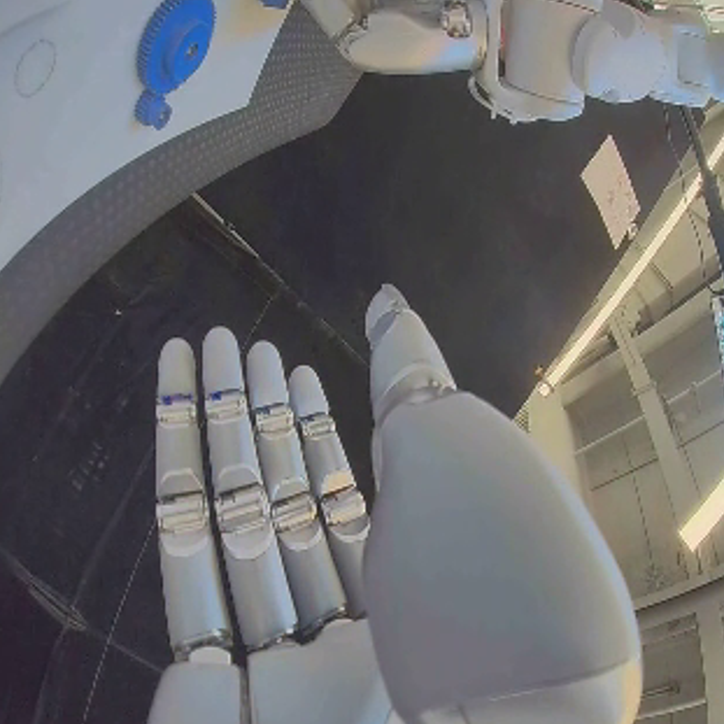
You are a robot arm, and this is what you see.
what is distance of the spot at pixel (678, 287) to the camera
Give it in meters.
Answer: 2.00
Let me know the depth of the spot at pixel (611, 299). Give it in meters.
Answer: 1.93
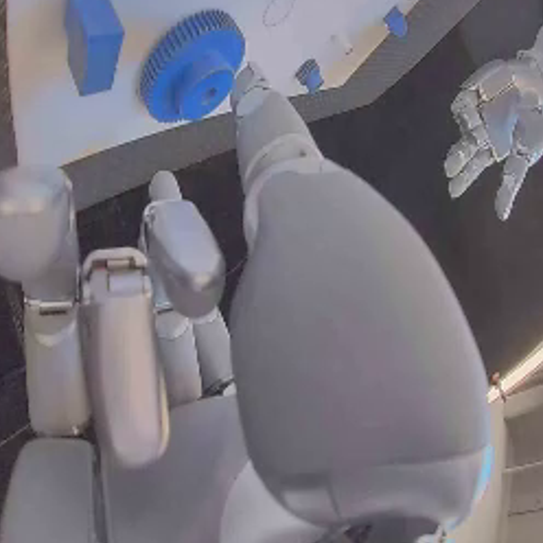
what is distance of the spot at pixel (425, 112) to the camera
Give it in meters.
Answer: 0.85
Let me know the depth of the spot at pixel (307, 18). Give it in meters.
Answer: 0.17
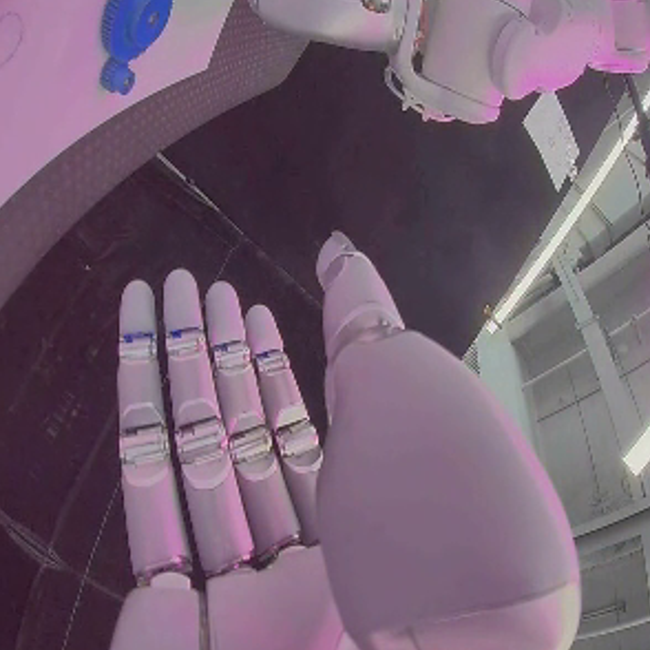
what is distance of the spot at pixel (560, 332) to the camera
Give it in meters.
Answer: 2.28
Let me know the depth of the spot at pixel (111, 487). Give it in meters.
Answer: 0.53
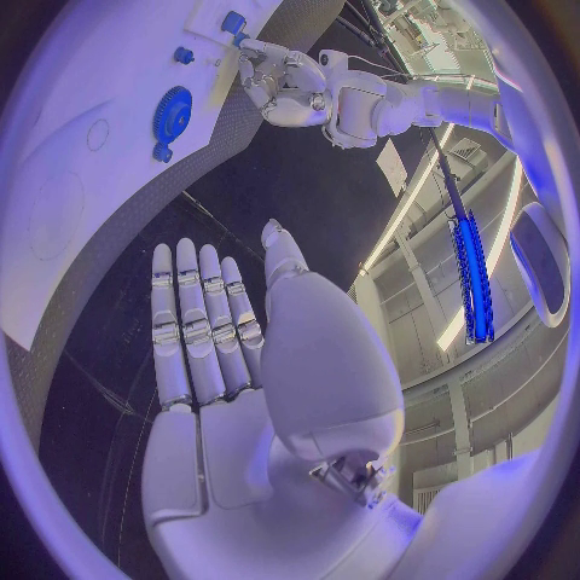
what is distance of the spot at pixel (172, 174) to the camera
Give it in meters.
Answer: 0.22
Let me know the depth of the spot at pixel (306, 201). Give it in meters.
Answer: 0.94
